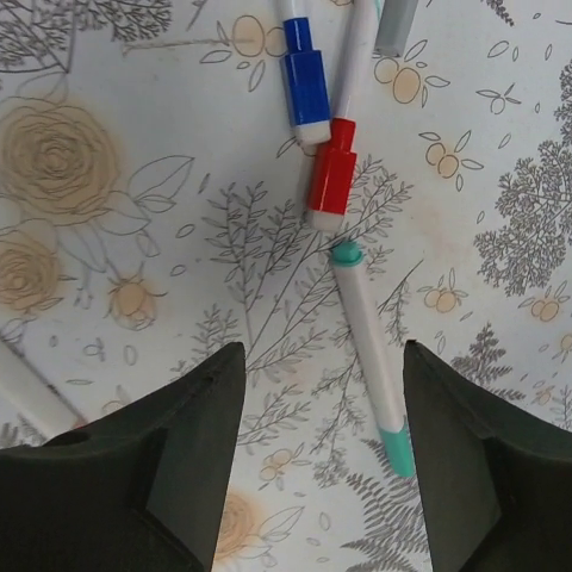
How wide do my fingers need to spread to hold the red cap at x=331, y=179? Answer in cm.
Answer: Approximately 1.4 cm
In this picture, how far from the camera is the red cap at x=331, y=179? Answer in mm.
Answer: Approximately 170 mm
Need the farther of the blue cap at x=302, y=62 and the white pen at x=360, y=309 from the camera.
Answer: The white pen
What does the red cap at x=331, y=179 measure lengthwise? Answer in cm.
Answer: Approximately 3.3 cm
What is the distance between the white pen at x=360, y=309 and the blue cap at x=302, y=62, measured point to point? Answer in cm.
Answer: Approximately 9.7 cm
